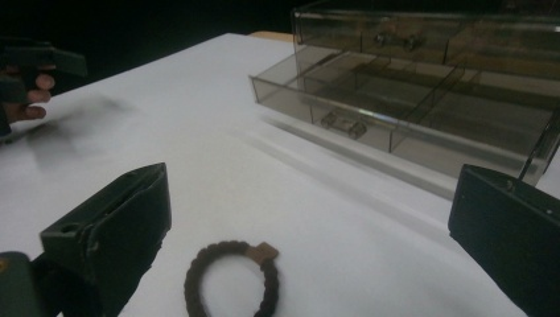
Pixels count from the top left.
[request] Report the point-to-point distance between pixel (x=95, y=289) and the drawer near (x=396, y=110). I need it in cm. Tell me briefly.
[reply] The distance from pixel (x=95, y=289) to the drawer near (x=396, y=110) is 25.5 centimeters.
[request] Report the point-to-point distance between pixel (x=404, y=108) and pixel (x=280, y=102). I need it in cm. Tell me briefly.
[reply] The distance from pixel (x=404, y=108) to pixel (x=280, y=102) is 11.1 centimeters.
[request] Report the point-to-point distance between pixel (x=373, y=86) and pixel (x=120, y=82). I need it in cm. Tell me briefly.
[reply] The distance from pixel (x=373, y=86) to pixel (x=120, y=82) is 44.9 centimeters.
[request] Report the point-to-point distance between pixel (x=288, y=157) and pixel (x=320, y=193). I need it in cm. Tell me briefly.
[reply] The distance from pixel (x=288, y=157) to pixel (x=320, y=193) is 5.6 centimeters.
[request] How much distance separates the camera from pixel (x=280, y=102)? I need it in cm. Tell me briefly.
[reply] Pixel (x=280, y=102) sits 26.4 centimeters from the camera.
